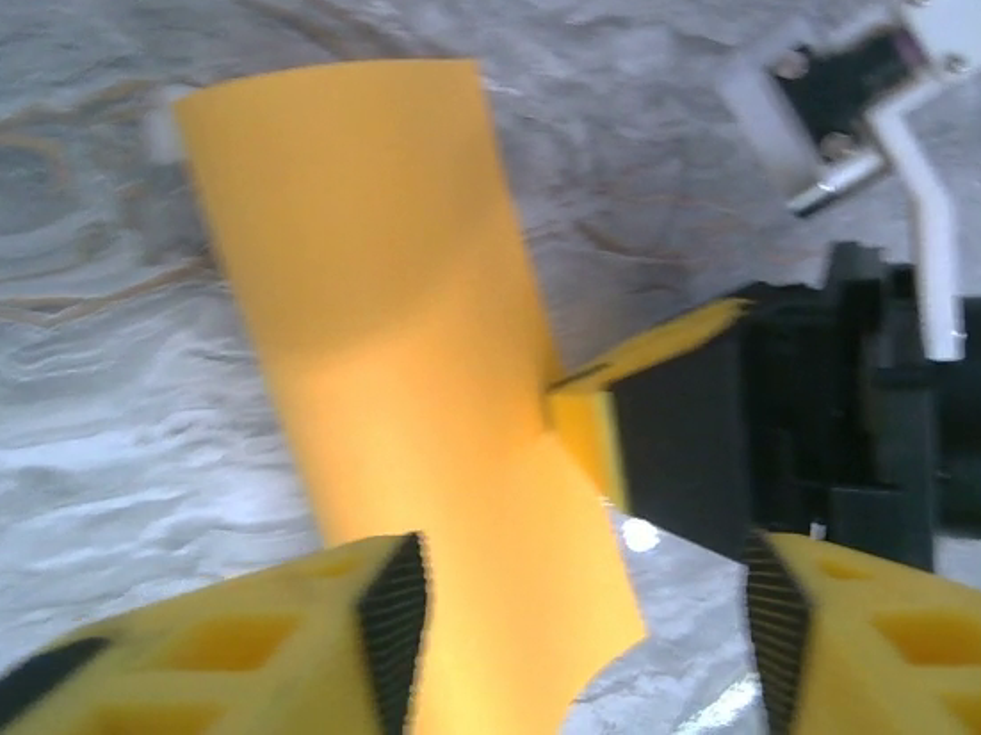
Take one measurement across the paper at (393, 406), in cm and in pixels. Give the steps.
True span ~ 7.6 cm
Edges: (290, 437), (553, 359)
Span in the image = sqrt((553 - 290)**2 + (437 - 359)**2) = 274 px
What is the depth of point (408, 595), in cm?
8.8
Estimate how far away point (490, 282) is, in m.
0.20
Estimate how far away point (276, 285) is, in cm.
16.4
